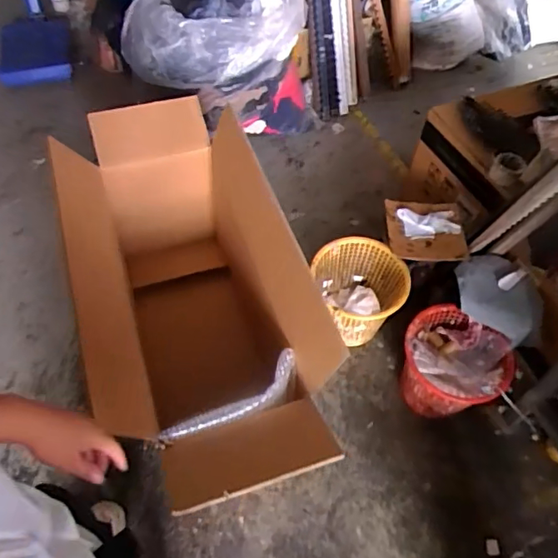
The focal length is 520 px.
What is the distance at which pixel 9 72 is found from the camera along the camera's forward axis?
2020 millimetres

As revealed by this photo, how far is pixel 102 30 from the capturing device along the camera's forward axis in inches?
82.07

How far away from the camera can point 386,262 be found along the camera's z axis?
58.97 inches

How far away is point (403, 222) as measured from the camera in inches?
59.87

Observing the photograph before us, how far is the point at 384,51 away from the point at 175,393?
5.786ft

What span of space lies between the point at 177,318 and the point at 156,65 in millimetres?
852

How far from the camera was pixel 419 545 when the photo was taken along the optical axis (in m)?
1.262

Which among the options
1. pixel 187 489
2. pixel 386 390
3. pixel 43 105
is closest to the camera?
pixel 187 489

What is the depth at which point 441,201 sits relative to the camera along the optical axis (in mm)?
1637

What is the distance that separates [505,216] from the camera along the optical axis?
4.177 feet

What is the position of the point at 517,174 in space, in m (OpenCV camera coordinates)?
(0.630, -0.276, 1.379)

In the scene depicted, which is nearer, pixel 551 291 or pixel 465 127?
pixel 551 291

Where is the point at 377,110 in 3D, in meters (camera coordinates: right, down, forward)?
(0.424, -0.724, 2.243)

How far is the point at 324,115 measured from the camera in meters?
2.112

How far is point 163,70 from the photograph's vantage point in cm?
173.7

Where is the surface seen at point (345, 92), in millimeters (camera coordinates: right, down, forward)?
(265, -746, 2091)

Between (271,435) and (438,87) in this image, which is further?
(438,87)

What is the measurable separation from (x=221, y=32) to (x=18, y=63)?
0.924 m

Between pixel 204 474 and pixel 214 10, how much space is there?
1427mm

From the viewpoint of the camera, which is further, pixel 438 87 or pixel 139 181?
pixel 438 87

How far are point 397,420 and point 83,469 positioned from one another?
3.376ft

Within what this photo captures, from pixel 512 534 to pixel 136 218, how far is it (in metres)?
1.348

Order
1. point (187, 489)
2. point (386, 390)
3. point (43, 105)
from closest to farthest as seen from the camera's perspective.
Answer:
point (187, 489)
point (386, 390)
point (43, 105)
